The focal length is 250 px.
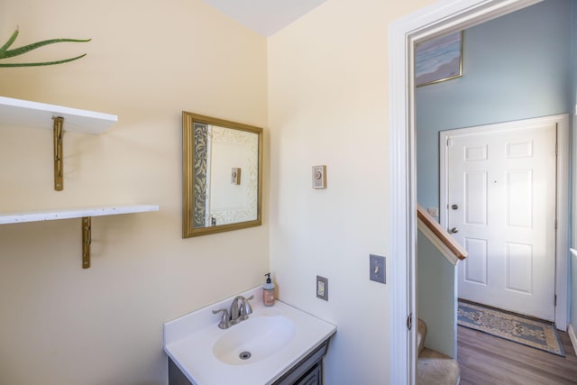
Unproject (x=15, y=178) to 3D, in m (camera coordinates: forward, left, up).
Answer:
(0.81, 0.89, 0.04)

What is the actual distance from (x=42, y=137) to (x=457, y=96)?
3801 mm

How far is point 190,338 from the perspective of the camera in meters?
1.19

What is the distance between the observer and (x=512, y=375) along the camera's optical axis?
6.26 ft

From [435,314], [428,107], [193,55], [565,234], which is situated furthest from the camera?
[428,107]

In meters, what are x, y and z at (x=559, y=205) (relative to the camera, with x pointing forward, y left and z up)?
(2.46, -2.71, -0.13)

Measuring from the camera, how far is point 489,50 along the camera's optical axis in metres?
2.84

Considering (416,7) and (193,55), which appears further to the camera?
(193,55)

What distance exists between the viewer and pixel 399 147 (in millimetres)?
1021

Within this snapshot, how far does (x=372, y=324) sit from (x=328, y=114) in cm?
104

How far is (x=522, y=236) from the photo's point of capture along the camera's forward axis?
8.82 ft

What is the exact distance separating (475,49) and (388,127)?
2.97 metres

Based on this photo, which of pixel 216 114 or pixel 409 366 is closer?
pixel 409 366

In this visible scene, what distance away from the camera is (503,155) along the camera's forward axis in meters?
2.77

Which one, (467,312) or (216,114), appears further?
(467,312)

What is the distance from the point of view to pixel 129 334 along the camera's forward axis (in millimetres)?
1046

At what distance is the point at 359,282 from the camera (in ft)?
3.89

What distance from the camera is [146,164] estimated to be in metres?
1.09

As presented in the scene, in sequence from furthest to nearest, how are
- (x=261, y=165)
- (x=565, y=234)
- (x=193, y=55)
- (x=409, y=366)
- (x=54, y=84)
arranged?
(x=565, y=234) > (x=261, y=165) > (x=193, y=55) > (x=409, y=366) > (x=54, y=84)

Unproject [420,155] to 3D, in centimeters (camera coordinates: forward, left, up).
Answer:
(338, -181, 51)

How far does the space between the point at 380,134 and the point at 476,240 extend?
110 inches

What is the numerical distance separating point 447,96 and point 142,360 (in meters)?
3.88

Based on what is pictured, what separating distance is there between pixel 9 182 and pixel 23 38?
486mm
